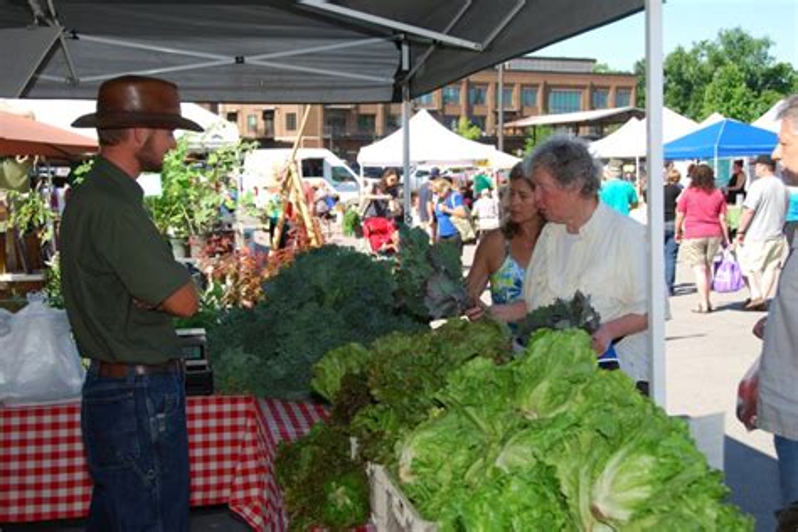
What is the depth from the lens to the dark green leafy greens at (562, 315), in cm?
309.8
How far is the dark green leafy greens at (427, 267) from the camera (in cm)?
354.5
